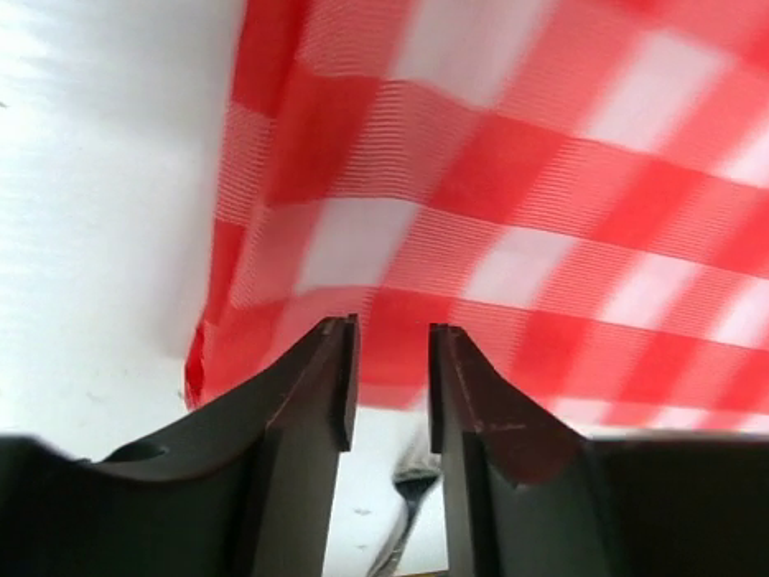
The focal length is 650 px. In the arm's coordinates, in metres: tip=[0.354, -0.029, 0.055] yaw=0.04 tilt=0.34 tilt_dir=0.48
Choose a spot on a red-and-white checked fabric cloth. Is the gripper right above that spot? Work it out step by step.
Red-and-white checked fabric cloth: pixel (629, 192)
Spot straight below the gripper: (353, 239)
Gap right in the picture: about 0.088 m
Gap up in the picture: about -0.005 m (as if seen from straight overhead; perspective puts the point's pixel above the landing spot)
Picture right, in the arm's axes = (cos(yaw), sin(yaw)) = (cos(0.04), sin(0.04)) = (0.999, 0.040)
Picture up, in the arm's axes = (-sin(yaw), cos(yaw)) = (-0.040, 0.999)
Move = gap right * picture right + gap up * picture up = 0.088 * (0.999, 0.040) + (-0.005) * (-0.040, 0.999) = (0.088, -0.001) m
Target = tip + move = (0.354, -0.029) + (0.088, -0.001) = (0.442, -0.030) m
Length of the move = sqrt(0.088^2 + (-0.001)^2) = 0.088 m
Lined up (within 0.02 m)? 0.088 >= 0.02, so no
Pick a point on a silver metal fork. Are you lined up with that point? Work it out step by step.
Silver metal fork: pixel (407, 515)
Spot straight below the gripper: (353, 239)
Gap right in the picture: about 0.019 m
Gap up in the picture: about -0.198 m
Picture right, in the arm's axes = (cos(yaw), sin(yaw)) = (cos(0.04), sin(0.04)) = (0.999, 0.040)
Picture up, in the arm's axes = (-sin(yaw), cos(yaw)) = (-0.040, 0.999)
Move = gap right * picture right + gap up * picture up = 0.019 * (0.999, 0.040) + (-0.198) * (-0.040, 0.999) = (0.027, -0.197) m
Target = tip + move = (0.354, -0.029) + (0.027, -0.197) = (0.381, -0.226) m
Length of the move = sqrt(0.027^2 + (-0.197)^2) = 0.199 m
Lined up (within 0.02 m)? 0.199 >= 0.02, so no
